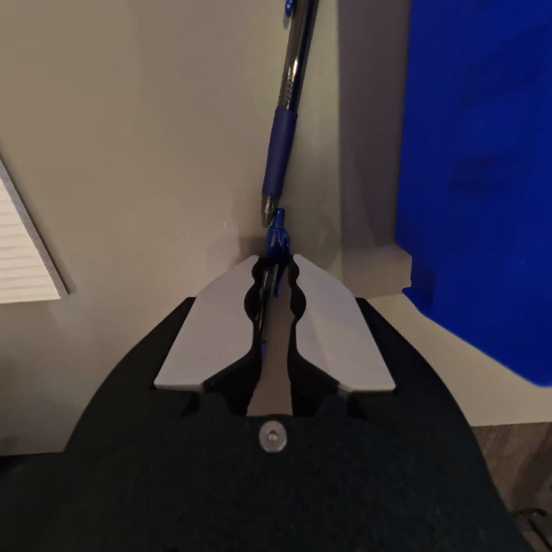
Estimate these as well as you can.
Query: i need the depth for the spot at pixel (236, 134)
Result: approximately 11.9 centimeters
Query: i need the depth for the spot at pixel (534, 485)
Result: approximately 140.2 centimeters
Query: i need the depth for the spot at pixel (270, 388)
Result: approximately 18.7 centimeters
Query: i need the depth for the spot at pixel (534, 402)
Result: approximately 19.0 centimeters
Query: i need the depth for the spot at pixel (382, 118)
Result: approximately 11.6 centimeters
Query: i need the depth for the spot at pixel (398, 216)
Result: approximately 13.1 centimeters
